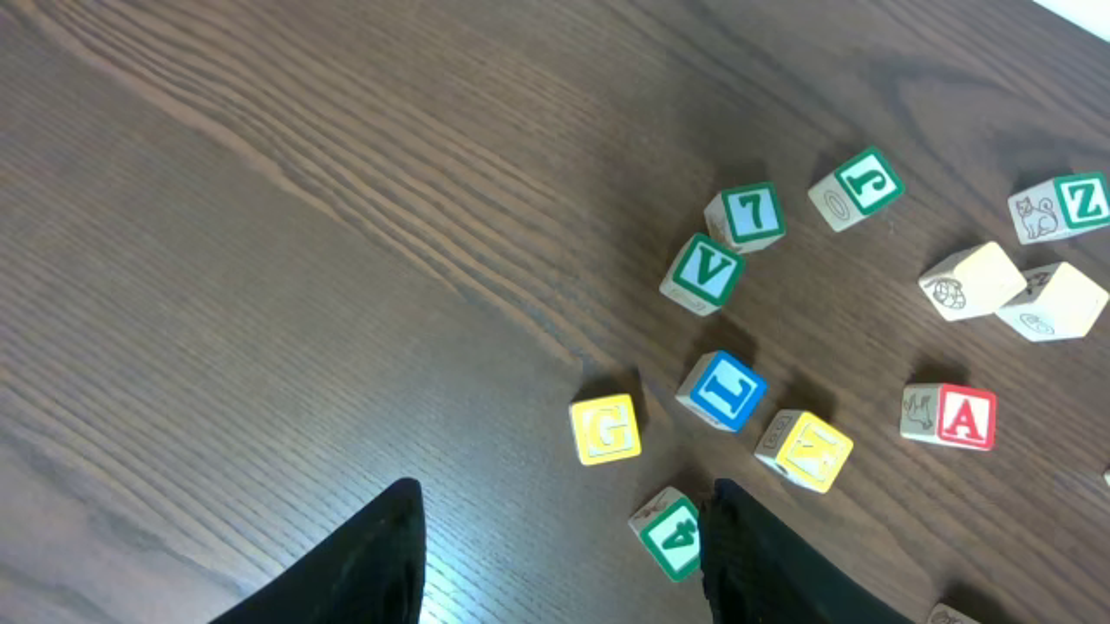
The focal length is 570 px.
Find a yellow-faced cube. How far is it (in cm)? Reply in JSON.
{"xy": [602, 416], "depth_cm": 27.6}
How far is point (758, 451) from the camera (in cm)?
29.8
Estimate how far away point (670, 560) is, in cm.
26.8
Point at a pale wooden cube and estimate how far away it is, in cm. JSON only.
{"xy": [1053, 311], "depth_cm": 29.2}
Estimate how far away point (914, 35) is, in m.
0.348
